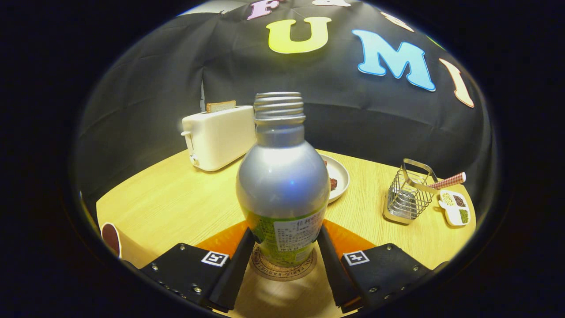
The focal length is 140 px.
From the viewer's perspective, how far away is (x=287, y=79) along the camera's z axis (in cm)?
49.5

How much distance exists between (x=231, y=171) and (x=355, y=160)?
0.35 m

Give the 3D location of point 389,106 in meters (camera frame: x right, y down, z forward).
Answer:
(0.349, -0.226, 0.355)

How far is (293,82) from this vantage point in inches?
19.30

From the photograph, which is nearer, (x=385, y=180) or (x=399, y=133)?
(x=385, y=180)

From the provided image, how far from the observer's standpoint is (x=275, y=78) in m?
0.51

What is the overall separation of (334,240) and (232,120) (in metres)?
0.38

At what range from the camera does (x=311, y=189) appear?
0.245ft

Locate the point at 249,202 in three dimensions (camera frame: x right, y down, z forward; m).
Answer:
(-0.020, 0.024, 0.077)

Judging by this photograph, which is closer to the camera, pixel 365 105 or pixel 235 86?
pixel 365 105

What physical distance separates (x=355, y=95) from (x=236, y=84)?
0.58 m

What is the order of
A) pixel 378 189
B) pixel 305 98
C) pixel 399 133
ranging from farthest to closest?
pixel 305 98 > pixel 399 133 > pixel 378 189

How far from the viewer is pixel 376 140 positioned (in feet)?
1.41

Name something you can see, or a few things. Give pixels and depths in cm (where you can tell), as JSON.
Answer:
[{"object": "wire basket", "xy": [408, 194]}, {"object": "round coaster", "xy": [282, 271]}, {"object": "white plate", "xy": [339, 176], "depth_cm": 29.1}, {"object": "wooden counter", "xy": [176, 203], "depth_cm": 23.7}, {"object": "silver metal bottle", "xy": [280, 190], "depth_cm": 7.0}, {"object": "toaster", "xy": [219, 138], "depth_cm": 33.3}]

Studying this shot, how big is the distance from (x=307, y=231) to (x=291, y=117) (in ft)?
0.27

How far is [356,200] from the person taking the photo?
23.8 centimetres

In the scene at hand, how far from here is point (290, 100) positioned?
0.07 metres

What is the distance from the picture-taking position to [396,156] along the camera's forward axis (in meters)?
0.41
